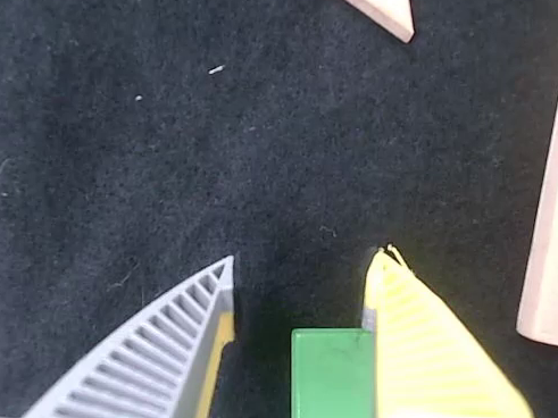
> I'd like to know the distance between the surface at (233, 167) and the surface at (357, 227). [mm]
36 mm
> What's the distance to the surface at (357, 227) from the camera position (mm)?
136 mm
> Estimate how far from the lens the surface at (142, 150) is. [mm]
134 mm
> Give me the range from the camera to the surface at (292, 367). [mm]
135 mm
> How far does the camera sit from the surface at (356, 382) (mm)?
126 mm
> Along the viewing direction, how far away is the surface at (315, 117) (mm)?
135 mm
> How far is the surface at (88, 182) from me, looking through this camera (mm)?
134 mm
